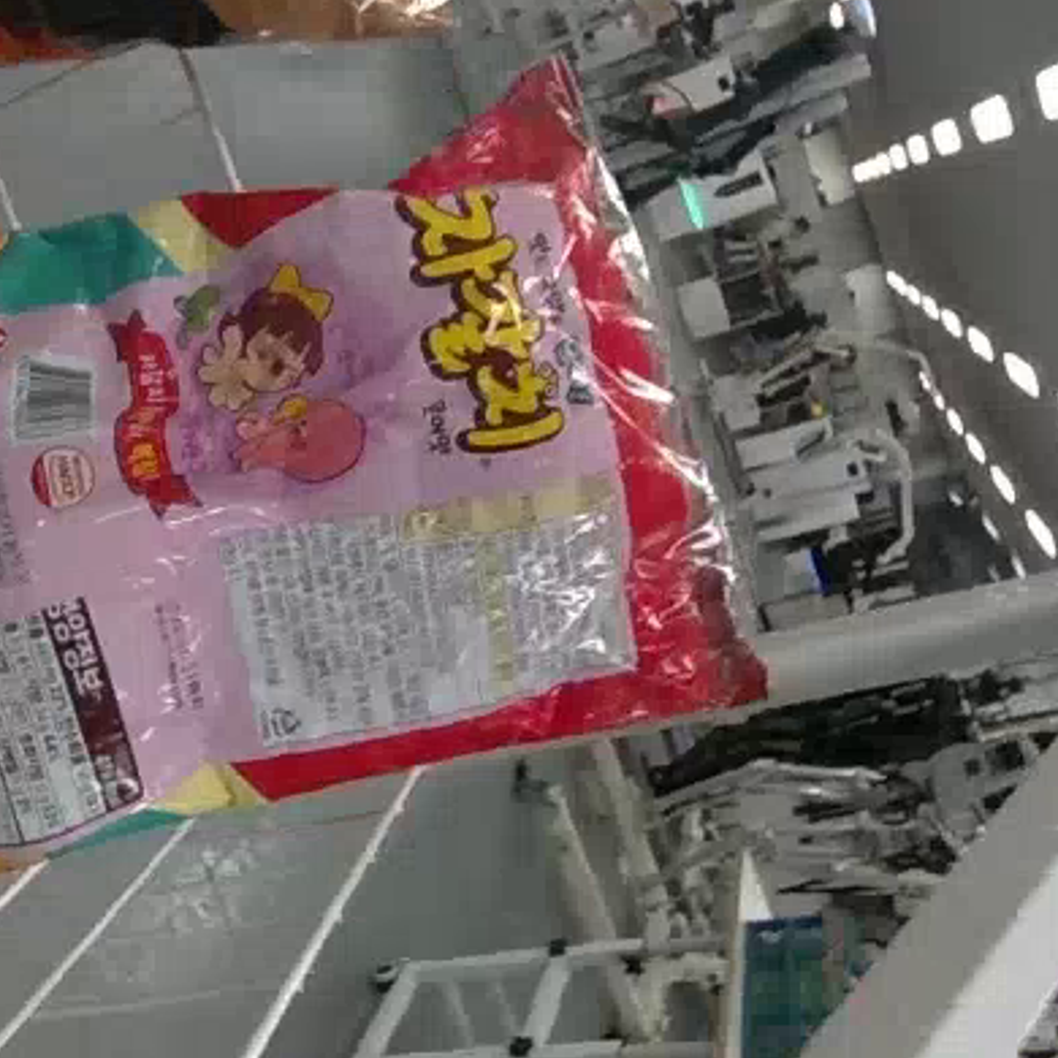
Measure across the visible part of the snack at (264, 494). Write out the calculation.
True size ~ 16.0 cm
Opposite edges: (200, 197), (328, 785)
Size in the image = sqrt((328 - 200)**2 + (785 - 197)**2) = 602 px
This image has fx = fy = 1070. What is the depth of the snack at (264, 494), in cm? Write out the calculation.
Distance from the camera = focal length * true size / size in the image = 1070 * 16.0 / 602 = 28.4 cm
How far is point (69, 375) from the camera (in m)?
0.264
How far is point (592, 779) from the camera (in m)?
3.474
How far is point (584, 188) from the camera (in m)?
0.277
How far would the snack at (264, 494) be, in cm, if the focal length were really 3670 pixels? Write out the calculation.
Distance from the camera = focal length * true size / size in the image = 3670 * 16.0 / 602 = 97.5 cm
